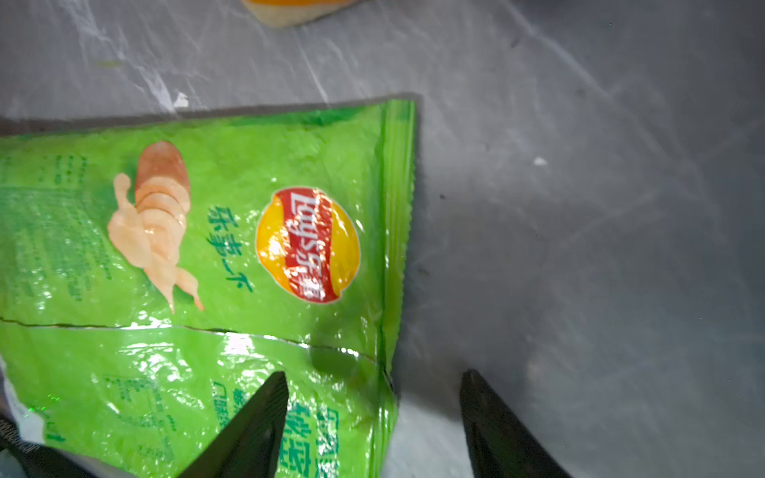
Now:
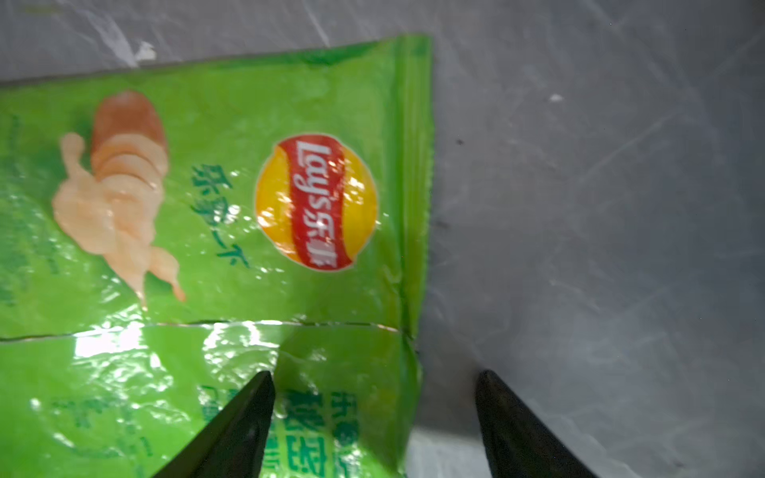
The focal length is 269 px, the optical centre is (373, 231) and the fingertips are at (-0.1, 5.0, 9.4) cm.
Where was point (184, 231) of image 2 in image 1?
[201, 257]
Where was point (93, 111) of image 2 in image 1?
[138, 156]
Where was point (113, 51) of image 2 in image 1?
[157, 99]
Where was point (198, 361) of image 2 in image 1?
[211, 361]
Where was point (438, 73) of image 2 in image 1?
[424, 131]
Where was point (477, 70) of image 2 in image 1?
[462, 130]
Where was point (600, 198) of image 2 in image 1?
[583, 263]
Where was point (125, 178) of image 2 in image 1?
[158, 212]
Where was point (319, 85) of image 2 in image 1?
[312, 144]
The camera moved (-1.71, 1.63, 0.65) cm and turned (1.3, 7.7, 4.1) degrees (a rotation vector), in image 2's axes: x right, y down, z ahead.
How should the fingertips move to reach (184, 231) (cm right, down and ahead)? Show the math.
Same point in image 1: (201, 257)
Lens distortion: small
Without the rotation = (201, 257) rotated by (-1.3, -7.7, -4.1) degrees = (147, 281)
Parallax in y = 281 - 231 = 50 px
Pixels from centre = 281 - 231 = 50 px
Depth = (focal length × move down - pixels from centre × move ahead) / parallax = (269 × 1.63 - 50 × 0.65) / 50 = (438.47 - 32.5) / 50 = 405.97 / 50 = 8.1 cm
Right of the camera = (x - centre x) × depth / focal length = (184 - 373) × 8.1 / 269 = -5.7 cm
Down from the camera = (y - centre y) × depth / focal length = (231 - 231) × 8.1 / 269 = 0.0 cm
Offset = (right, down, depth) - fingertips = (-5.7, 0.0, 8.1) - (-0.1, 5.0, 9.4) = (-5.6, -5.0, -1.3) cm
Between the fingers? no
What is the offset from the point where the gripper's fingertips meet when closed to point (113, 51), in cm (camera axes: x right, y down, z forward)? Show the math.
Same point in image 1: (157, 99)
Lens distortion: small
Without the rotation = (157, 99) rotated by (-1.3, -7.7, -4.1) degrees = (83, 108)
Parallax in y = 108 - 51 = 57 px
Pixels from centre = 108 - 231 = -123 px
Depth = (focal length × move down - pixels from centre × move ahead) / parallax = (269 × 1.63 - (-123) × 0.65) / 57 = (438.47 - (-79.95)) / 57 = 518.42 / 57 = 9.1 cm
Right of the camera ≈ -8.8 cm
Down from the camera ≈ -5.7 cm
Offset = (right, down, depth) - fingertips = (-8.8, -5.7, 9.1) - (-0.1, 5.0, 9.4) = (-8.7, -10.7, -0.3) cm
Between the fingers? no
